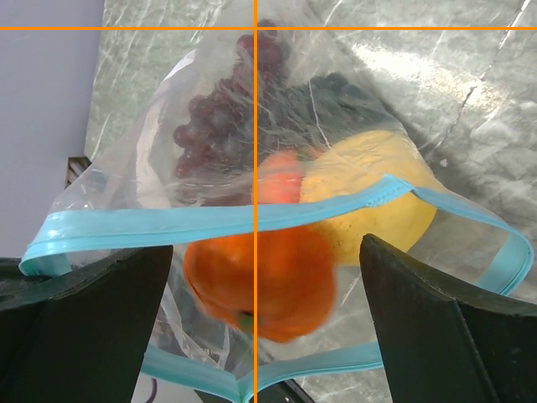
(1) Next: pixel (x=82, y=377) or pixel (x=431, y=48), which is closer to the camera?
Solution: pixel (x=82, y=377)
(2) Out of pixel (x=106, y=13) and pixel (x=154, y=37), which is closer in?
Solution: pixel (x=154, y=37)
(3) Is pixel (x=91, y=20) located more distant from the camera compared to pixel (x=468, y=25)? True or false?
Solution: true
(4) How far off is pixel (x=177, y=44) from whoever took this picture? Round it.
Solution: 15 inches
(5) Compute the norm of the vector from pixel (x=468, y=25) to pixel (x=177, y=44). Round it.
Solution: 12 inches
